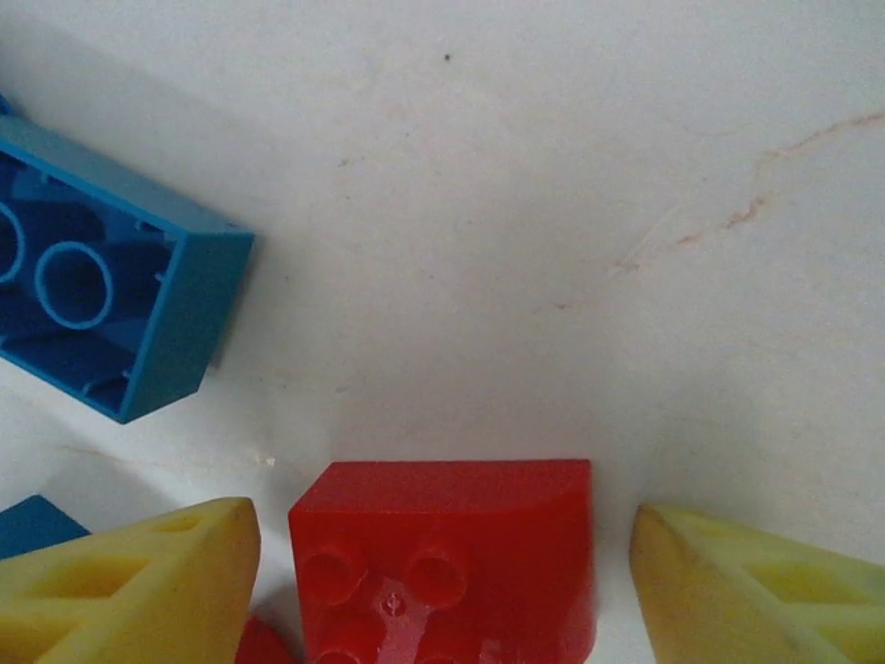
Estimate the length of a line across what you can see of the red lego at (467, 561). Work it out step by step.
Real span ≈ 4.7 cm
Edge pixels: (295, 561), (592, 561)
Span in the image = 592 - 295 = 297 px
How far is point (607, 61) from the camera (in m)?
0.083
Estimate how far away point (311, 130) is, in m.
0.092
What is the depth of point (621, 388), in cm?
9.0
